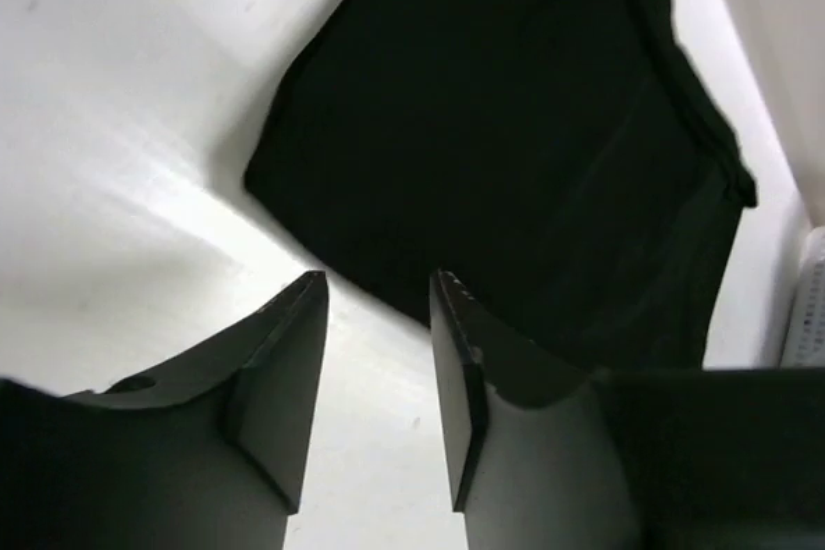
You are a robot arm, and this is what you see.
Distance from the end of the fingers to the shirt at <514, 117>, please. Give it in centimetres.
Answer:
16.4 cm
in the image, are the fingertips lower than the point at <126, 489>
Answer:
no
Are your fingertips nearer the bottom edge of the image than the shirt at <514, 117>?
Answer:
yes
